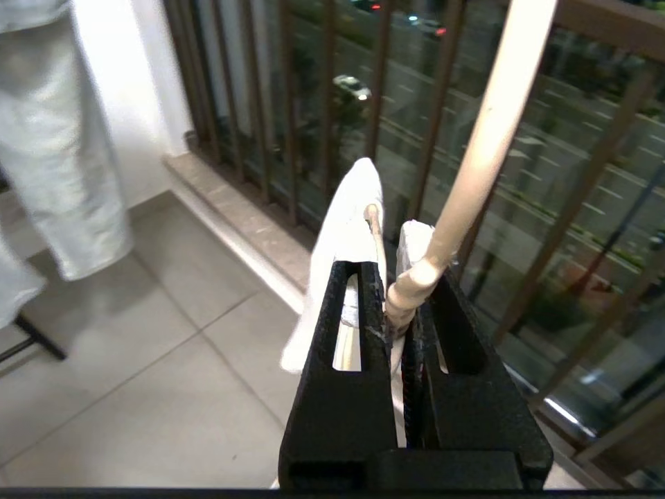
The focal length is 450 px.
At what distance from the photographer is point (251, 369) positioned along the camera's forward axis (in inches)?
53.82

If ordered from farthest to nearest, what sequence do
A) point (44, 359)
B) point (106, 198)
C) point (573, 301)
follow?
point (44, 359) → point (106, 198) → point (573, 301)

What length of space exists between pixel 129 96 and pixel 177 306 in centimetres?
68.7

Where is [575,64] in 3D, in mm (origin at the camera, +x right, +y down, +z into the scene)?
(291, -221, 523)

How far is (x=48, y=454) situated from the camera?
1.27 metres

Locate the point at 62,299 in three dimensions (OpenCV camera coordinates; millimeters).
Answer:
(-954, 177, 1605)

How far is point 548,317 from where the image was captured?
77.8cm

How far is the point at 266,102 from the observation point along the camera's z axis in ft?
3.72

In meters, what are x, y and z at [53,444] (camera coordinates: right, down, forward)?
(-0.793, 0.555, 1.288)

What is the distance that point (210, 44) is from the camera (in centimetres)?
123.9

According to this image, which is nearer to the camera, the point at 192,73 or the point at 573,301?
the point at 573,301

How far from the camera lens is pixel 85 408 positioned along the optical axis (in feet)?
4.44

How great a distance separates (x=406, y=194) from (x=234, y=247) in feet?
2.75

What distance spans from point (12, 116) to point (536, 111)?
0.89m

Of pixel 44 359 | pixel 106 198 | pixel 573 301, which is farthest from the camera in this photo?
pixel 44 359

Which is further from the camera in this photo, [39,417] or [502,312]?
[39,417]

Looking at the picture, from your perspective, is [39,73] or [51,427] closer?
[39,73]

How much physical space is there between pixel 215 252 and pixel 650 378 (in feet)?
4.41

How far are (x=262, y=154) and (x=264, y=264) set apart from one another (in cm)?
36.2

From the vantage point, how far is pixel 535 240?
71.5 cm

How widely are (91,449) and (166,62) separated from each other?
3.791 ft

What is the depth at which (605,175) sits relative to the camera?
0.57 meters

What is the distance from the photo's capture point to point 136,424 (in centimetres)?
130.6
